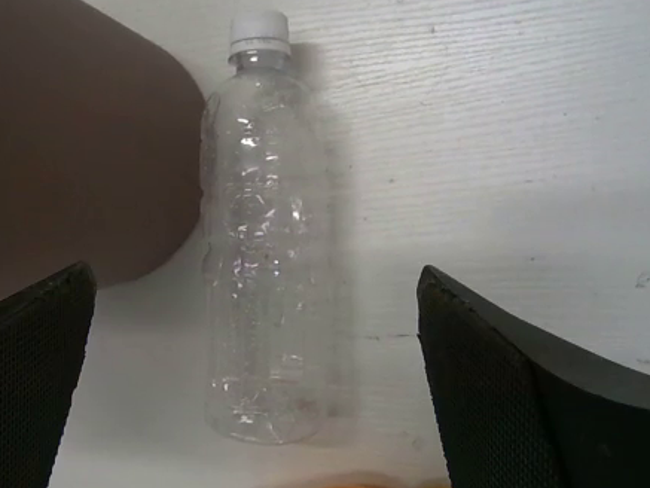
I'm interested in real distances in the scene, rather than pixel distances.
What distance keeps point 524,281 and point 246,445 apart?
0.590 feet

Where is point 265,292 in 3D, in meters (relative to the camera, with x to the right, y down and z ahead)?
(-0.032, 0.025, 0.310)

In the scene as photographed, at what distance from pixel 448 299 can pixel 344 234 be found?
0.19 metres

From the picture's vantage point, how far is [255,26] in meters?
0.28

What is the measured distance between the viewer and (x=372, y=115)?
0.31 metres

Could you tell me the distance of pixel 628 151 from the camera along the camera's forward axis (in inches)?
10.82

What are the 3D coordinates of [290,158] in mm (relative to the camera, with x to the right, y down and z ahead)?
(-18, -45, 302)

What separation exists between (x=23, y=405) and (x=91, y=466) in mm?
308

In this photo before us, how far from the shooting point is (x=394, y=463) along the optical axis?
12.39 inches

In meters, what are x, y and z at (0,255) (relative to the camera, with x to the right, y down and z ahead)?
(-0.118, 0.004, 0.203)

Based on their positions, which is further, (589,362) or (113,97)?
(113,97)

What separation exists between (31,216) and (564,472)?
19.4cm

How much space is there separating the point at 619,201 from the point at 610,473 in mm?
241

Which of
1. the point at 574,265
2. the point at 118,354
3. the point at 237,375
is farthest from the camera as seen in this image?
the point at 118,354

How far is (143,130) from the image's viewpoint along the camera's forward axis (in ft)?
0.85

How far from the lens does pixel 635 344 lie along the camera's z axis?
278 mm

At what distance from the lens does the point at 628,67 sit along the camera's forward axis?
0.27 meters

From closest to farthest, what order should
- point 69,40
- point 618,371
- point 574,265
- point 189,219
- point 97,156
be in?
1. point 618,371
2. point 69,40
3. point 97,156
4. point 574,265
5. point 189,219

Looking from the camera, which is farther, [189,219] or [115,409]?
[115,409]

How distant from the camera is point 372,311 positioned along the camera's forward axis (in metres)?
0.31

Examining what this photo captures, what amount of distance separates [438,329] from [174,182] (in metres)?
0.20

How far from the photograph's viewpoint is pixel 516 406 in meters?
0.09

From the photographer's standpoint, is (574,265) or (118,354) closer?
(574,265)
